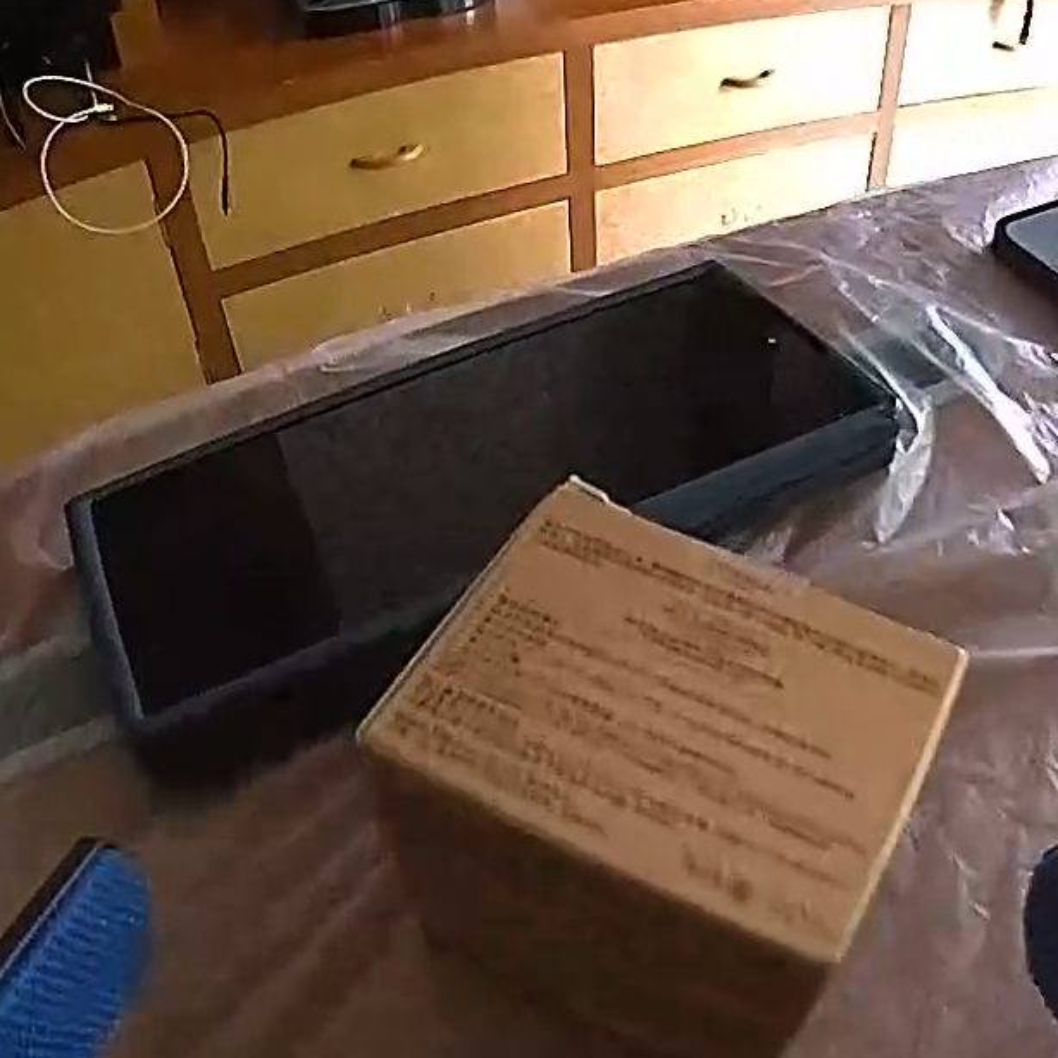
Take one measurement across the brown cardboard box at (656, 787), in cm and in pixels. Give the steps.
Physical span ≈ 5.6 cm
Opposite edges: (398, 674), (879, 885)
Span in the image = √((879 - 398)² + (885 - 674)²) = 525 px
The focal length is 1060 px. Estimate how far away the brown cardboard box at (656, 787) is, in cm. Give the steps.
Depth = focal length · physical span / span in the image = 1060 · 5.6 / 525 = 11.3 cm
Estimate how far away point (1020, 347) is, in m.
0.237
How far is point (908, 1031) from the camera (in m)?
0.141
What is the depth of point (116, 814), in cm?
16.3
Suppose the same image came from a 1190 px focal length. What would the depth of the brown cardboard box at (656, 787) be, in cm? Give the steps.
Depth = focal length · physical span / span in the image = 1190 · 5.6 / 525 = 12.7 cm
